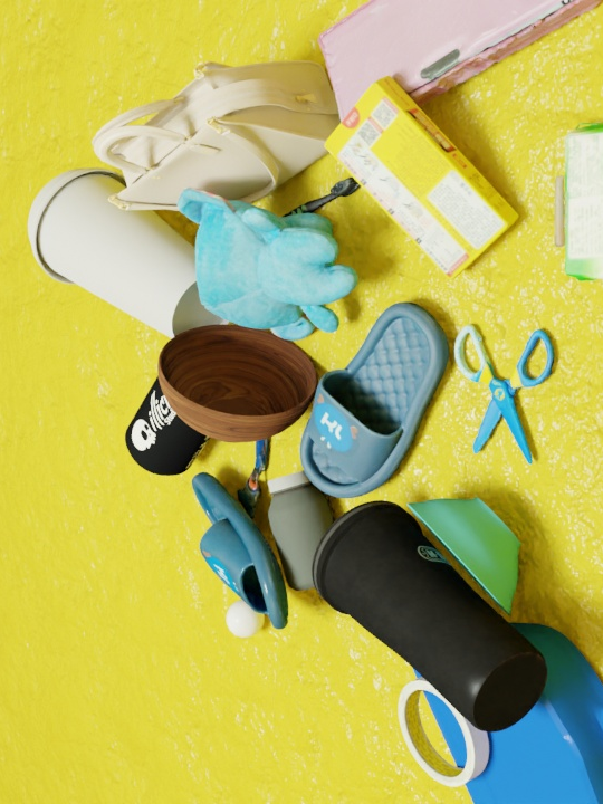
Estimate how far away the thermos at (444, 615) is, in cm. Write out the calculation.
Edges: (333, 523), (526, 716)
Actual span parallel to the image plane ~ 22.0 cm
Span in pixels = sqrt((526 - 333)**2 + (716 - 523)**2) = 273 px
Focal length ~ 1020 px
Depth = focal length * actual span / span in pixels = 1020 * 22.0 / 273 = 82.2 cm
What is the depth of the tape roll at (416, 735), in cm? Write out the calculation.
Edges: (398, 696), (484, 771)
Actual span parallel to the image plane ~ 9.7 cm
Span in pixels = sqrt((484 - 398)**2 + (771 - 696)**2) = 114 px
Depth = focal length * actual span / span in pixels = 1020 * 9.7 / 114 = 86.8 cm
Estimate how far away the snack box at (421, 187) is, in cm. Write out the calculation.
Edges: (354, 107), (488, 248)
Actual span parallel to the image plane ~ 15.3 cm
Span in pixels = sqrt((488 - 354)**2 + (248 - 107)**2) = 195 px
Depth = focal length * actual span / span in pixels = 1020 * 15.3 / 195 = 80.0 cm
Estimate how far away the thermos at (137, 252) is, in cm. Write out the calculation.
Edges: (60, 173), (220, 324)
Actual span parallel to the image plane ~ 22.5 cm
Span in pixels = sqrt((220 - 60)**2 + (324 - 173)**2) = 220 px
Depth = focal length * actual span / span in pixels = 1020 * 22.5 / 220 = 104.3 cm
